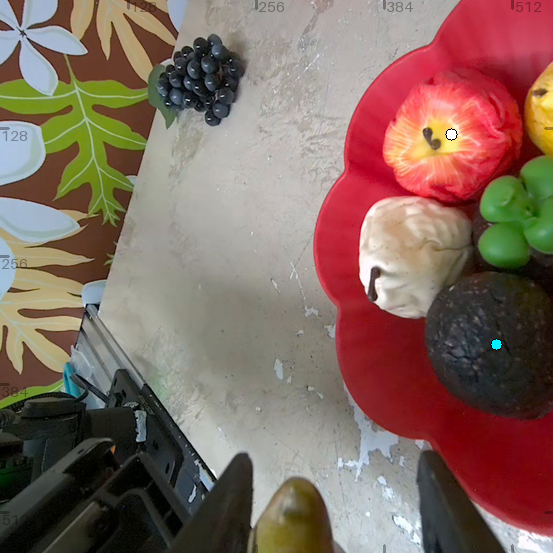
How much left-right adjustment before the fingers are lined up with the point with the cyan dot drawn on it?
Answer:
6.6 centimetres to the right.
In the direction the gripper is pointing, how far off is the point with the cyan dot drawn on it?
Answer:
5.2 centimetres.
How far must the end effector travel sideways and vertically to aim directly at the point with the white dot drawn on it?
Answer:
6.2 centimetres to the right; 6.0 centimetres up.
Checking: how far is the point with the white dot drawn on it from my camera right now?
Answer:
18.2 centimetres.
